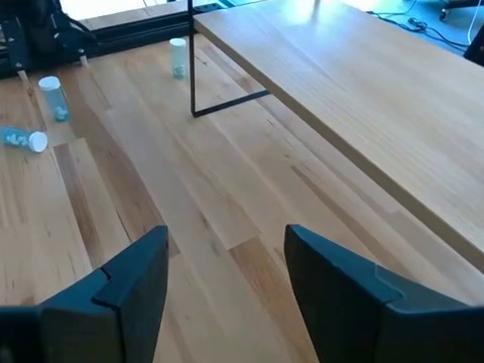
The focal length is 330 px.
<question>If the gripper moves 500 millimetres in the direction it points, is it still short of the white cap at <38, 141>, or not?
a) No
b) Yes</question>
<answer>a</answer>
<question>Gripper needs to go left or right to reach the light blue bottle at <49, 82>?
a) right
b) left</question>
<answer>b</answer>
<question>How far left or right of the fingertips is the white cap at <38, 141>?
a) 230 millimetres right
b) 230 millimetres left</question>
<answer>b</answer>
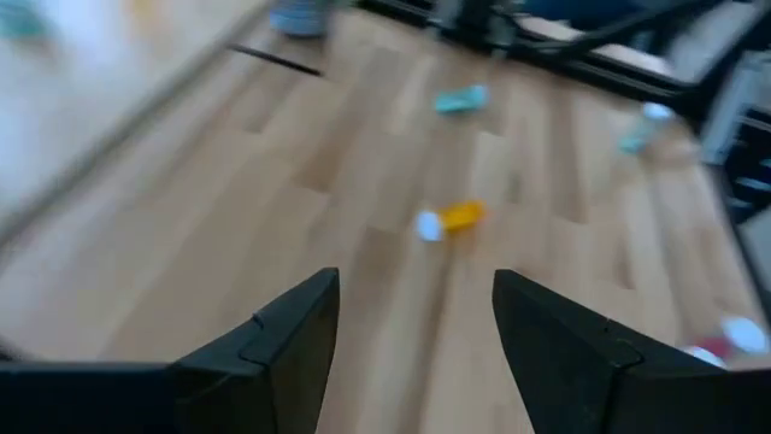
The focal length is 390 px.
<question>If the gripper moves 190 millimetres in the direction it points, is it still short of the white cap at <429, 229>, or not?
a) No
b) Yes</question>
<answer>b</answer>
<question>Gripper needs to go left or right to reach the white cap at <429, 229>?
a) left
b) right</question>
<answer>b</answer>
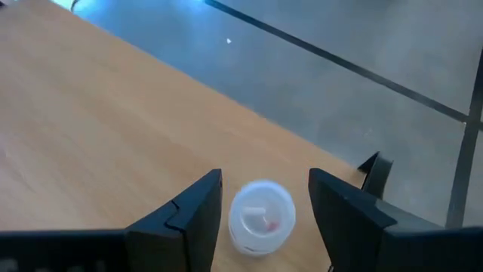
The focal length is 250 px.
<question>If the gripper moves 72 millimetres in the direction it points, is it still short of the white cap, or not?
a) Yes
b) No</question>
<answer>b</answer>
